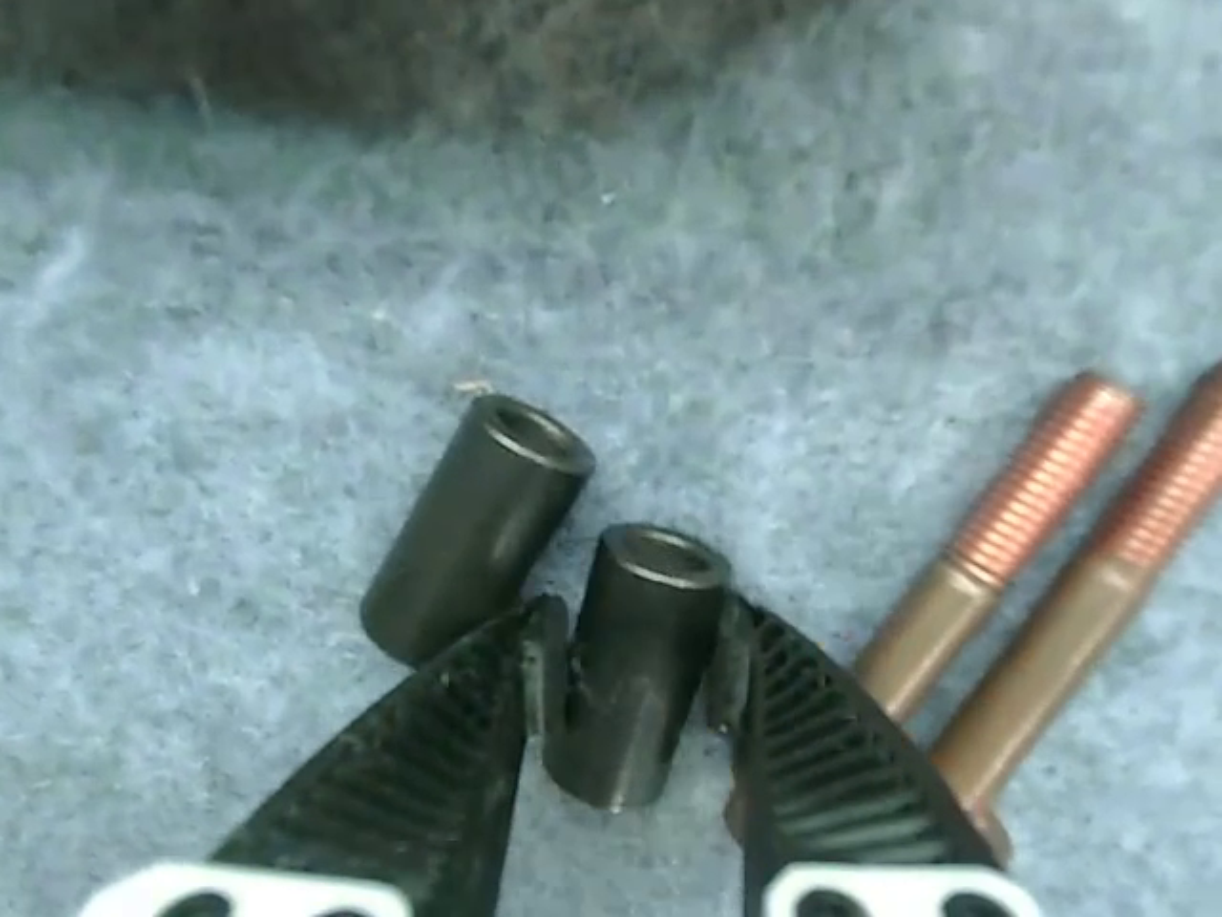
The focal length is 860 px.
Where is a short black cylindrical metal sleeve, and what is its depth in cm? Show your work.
Location: (510, 472)
Edges: (399, 660), (545, 414)
Apparent size = √((545 − 399)² + (660 − 414)²) = 286 px
Real size ≈ 3.7 cm
Depth = focal length × real size ÷ apparent size = 860 × 3.7 ÷ 286 = 11.1 cm
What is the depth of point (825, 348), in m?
0.108
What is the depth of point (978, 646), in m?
0.116
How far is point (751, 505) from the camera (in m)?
0.115
